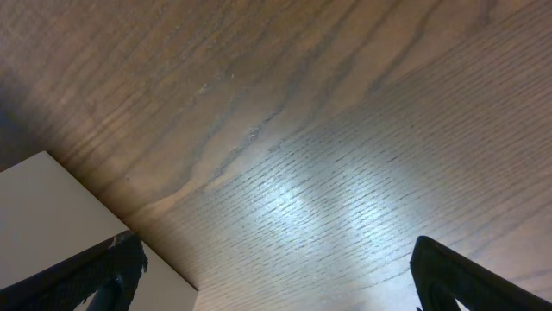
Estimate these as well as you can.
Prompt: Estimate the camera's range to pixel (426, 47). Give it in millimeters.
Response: 171 mm

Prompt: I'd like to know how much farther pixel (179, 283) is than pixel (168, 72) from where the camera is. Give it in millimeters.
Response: 78 mm

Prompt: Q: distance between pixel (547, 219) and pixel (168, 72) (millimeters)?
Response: 308 mm

